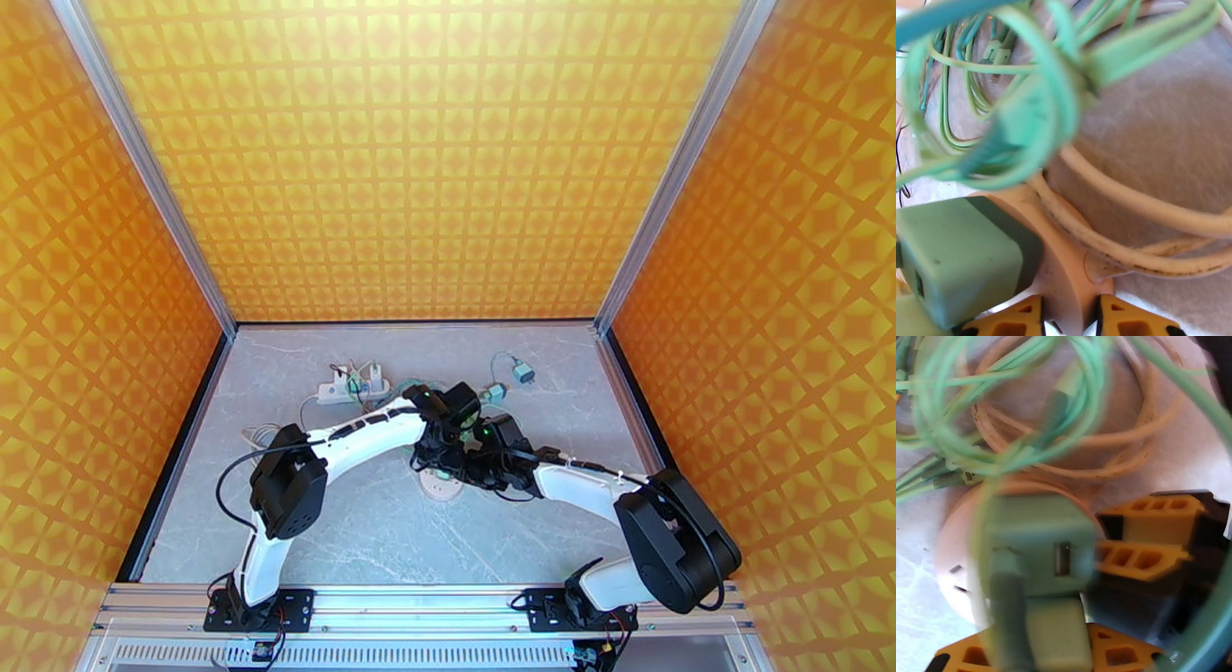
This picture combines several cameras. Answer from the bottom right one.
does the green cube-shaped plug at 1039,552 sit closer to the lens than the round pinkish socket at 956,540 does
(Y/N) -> Y.
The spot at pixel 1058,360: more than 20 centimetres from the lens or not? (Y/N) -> N.
